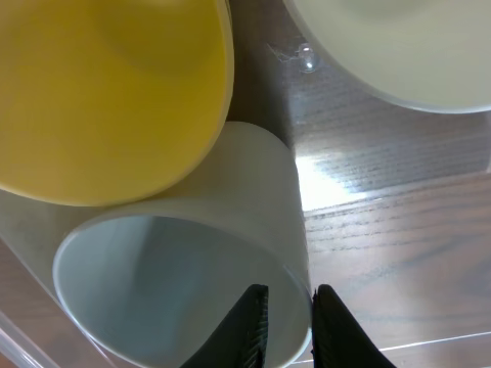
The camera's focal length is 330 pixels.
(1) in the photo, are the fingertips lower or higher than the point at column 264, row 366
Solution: Higher.
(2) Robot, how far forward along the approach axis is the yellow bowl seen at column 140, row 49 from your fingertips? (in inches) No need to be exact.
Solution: 3
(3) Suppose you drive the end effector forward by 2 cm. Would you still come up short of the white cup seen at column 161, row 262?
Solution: Yep.
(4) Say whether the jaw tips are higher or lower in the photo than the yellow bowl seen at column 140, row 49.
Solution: Lower.
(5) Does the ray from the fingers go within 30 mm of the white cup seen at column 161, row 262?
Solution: Nope.
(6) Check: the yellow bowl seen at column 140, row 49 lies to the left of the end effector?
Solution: Yep.
